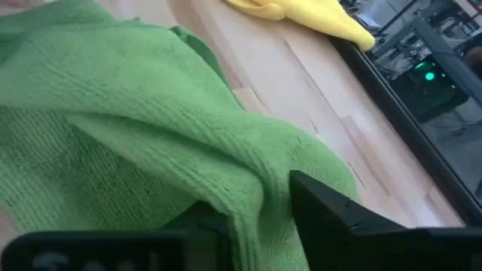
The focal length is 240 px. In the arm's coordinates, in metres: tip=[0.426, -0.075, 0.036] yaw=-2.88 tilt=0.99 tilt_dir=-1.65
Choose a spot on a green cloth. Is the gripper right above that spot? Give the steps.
Green cloth: pixel (132, 140)
Going straight down, the gripper lands at: (265, 178)
Gap right in the picture: about -0.057 m
Gap up in the picture: about 0.004 m
Picture right, in the arm's axes = (cos(yaw), sin(yaw)) = (cos(-2.88), sin(-2.88)) = (-0.966, -0.259)
Picture up, in the arm's axes = (-sin(yaw), cos(yaw)) = (0.259, -0.966)
Move = gap right * picture right + gap up * picture up = -0.057 * (-0.966, -0.259) + 0.004 * (0.259, -0.966) = (0.056, 0.011) m
Goal = tip + move = (0.426, -0.075) + (0.056, 0.011) = (0.482, -0.064) m
Distance to move = sqrt(0.056^2 + 0.011^2) = 0.057 m
Lined up (within 0.02 m)? 0.057 >= 0.02, so no
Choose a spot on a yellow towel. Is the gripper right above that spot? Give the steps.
Yellow towel: pixel (320, 14)
Going straight down, the gripper lands at: (265, 178)
Gap right in the picture: about 0.114 m
Gap up in the picture: about 0.253 m
Picture right, in the arm's axes = (cos(yaw), sin(yaw)) = (cos(-2.88), sin(-2.88)) = (-0.966, -0.259)
Picture up, in the arm's axes = (-sin(yaw), cos(yaw)) = (0.259, -0.966)
Move = gap right * picture right + gap up * picture up = 0.114 * (-0.966, -0.259) + 0.253 * (0.259, -0.966) = (-0.045, -0.274) m
Goal = tip + move = (0.426, -0.075) + (-0.045, -0.274) = (0.381, -0.349) m
Distance to move = sqrt((-0.045)^2 + (-0.274)^2) = 0.278 m
Lined up (within 0.02 m)? 0.278 >= 0.02, so no
